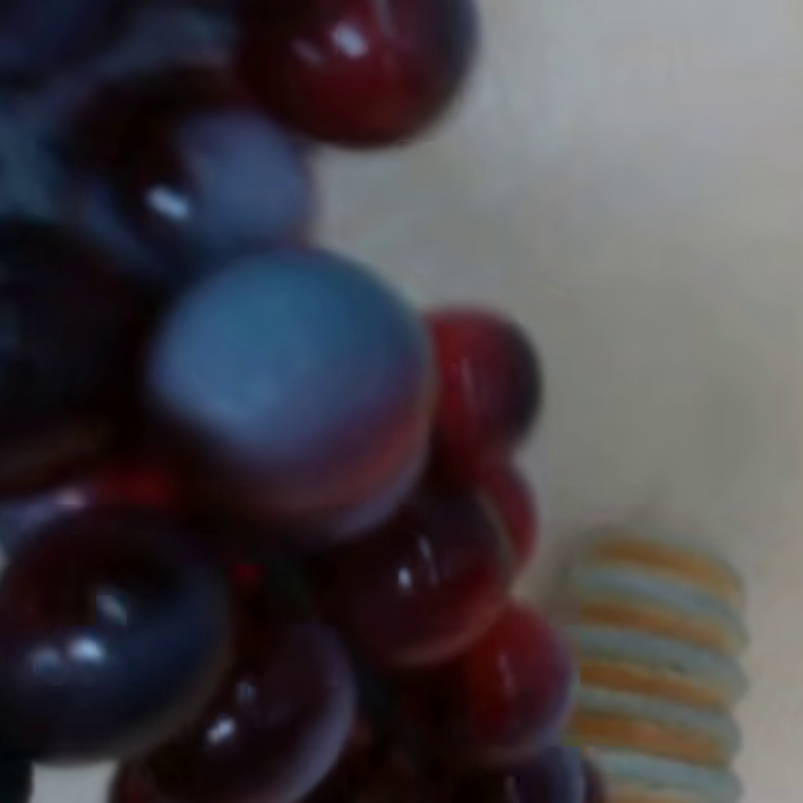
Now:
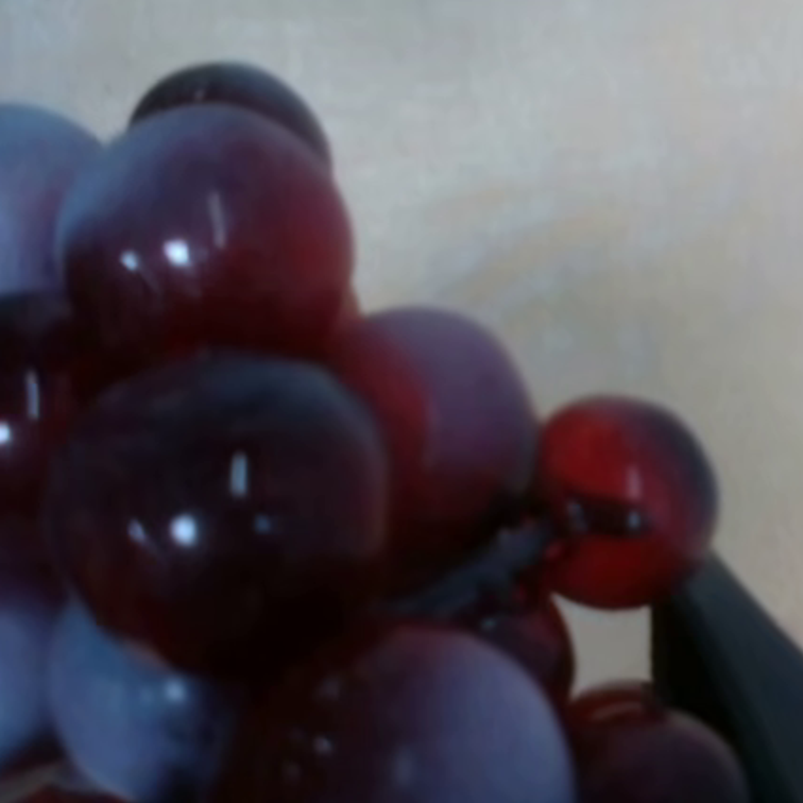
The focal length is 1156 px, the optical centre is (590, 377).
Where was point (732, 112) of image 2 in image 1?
[563, 63]
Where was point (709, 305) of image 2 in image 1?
[561, 227]
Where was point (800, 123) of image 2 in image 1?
[623, 65]
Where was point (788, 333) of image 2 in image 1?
[630, 242]
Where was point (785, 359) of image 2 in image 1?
[629, 264]
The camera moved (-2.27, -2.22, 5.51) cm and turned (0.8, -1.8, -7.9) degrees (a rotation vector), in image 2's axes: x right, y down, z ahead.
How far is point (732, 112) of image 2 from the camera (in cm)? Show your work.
Match in image 1: (563, 63)
Lens distortion: small
Corrected for the turn = (563, 63) rotated by (-0.8, 1.8, 7.9) degrees = (641, 82)
Shift in x = 641 - 732 = -91 px
Pixels from centre = 641 - 590 = 51 px
Depth = (focal length * move right - pixels from centre * move ahead) / shift = (1156 * (-2.27) - 51 * 5.51) / (-91) = (-2624.12 - 281.01) / (-91) = -2905.13 / (-91) = 31.9 cm
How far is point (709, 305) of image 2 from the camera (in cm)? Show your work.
Match in image 1: (561, 227)
Lens distortion: small
Corrected for the turn = (561, 227) rotated by (-0.8, 1.8, 7.9) degrees = (617, 243)
Shift in x = 617 - 709 = -92 px
Pixels from centre = 617 - 590 = 27 px
Depth = (focal length * move right - pixels from centre * move ahead) / shift = (1156 * (-2.27) - 27 * 5.51) / (-92) = (-2624.12 - 148.77) / (-92) = -2772.89 / (-92) = 30.1 cm
